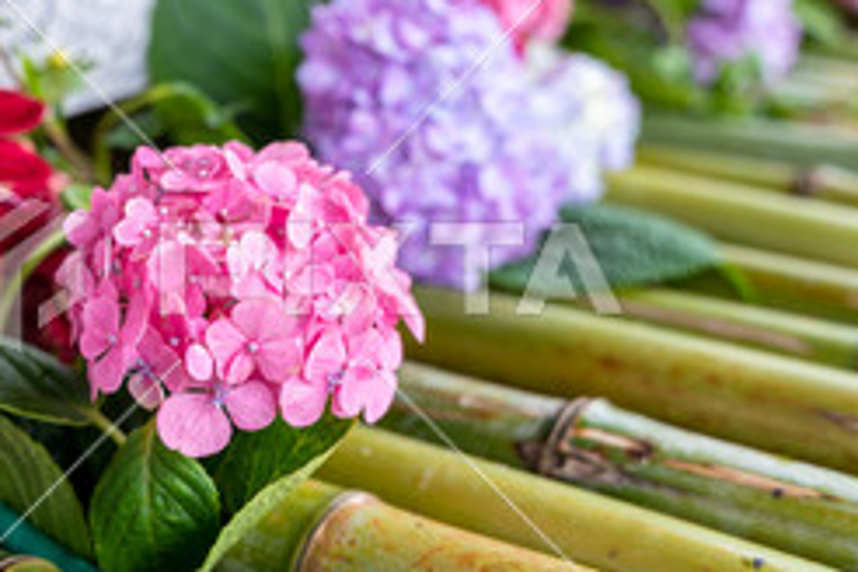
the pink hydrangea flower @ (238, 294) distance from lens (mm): 825
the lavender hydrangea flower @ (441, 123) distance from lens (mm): 1100
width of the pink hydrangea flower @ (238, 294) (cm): 12.9
